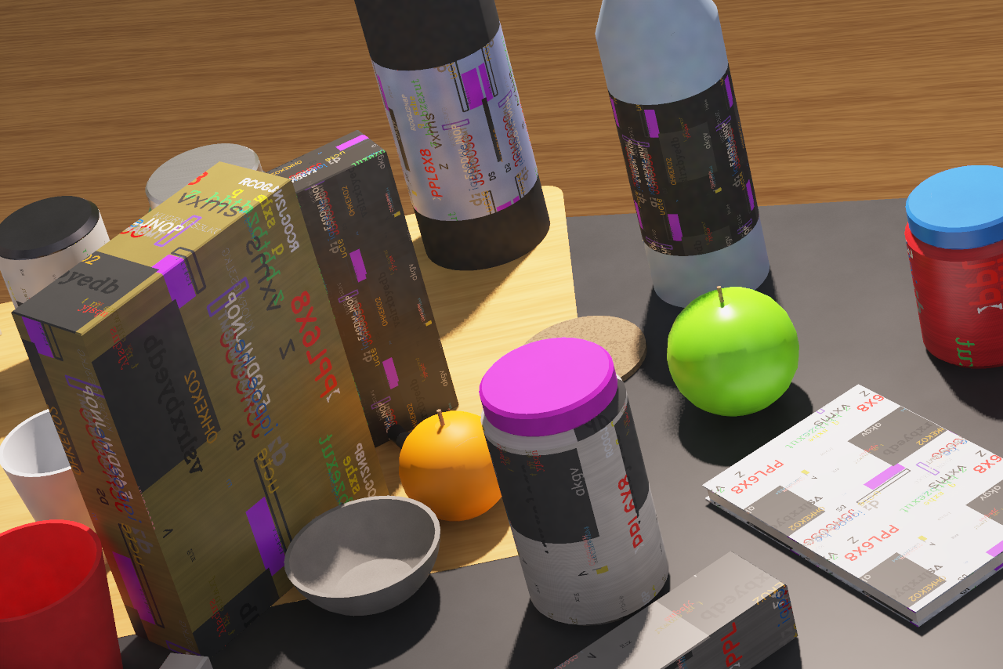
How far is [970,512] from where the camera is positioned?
1.470 metres

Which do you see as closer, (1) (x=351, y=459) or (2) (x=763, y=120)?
(1) (x=351, y=459)

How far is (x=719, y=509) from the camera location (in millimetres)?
1540

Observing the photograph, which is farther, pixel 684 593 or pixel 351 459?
pixel 351 459

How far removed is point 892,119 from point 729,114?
168.1 centimetres

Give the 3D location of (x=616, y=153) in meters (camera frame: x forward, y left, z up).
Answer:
(3.390, -0.144, 0.227)

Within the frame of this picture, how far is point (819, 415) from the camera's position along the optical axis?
157.6cm

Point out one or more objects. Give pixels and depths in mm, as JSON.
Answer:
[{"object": "bowl", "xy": [364, 555], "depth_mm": 1569}, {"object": "box", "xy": [202, 403], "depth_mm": 1482}]

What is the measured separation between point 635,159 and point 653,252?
71mm

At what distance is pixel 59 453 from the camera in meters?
1.650

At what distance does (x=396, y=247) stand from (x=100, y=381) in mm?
257

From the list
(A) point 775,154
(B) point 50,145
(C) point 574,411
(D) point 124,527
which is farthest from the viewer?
(B) point 50,145

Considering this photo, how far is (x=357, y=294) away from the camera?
1.618 meters

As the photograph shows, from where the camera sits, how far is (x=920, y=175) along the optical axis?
318.1 centimetres

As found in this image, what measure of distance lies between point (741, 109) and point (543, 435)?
2.052m

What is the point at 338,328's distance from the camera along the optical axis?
162.1cm

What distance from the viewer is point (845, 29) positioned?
3526mm

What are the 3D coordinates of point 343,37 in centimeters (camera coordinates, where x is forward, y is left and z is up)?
(384.4, 22.4, 42.2)
